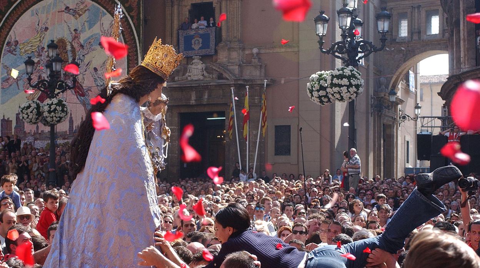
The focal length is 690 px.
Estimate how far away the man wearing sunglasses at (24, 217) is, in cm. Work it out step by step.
Opposite edges: (27, 206), (27, 227)
Physical size ~ 25.0 cm
Size in pixels = 227 - 206 = 21 px
Depth = focal length * physical size / size in pixels = 690 * 25.0 / 21 = 821.4 cm
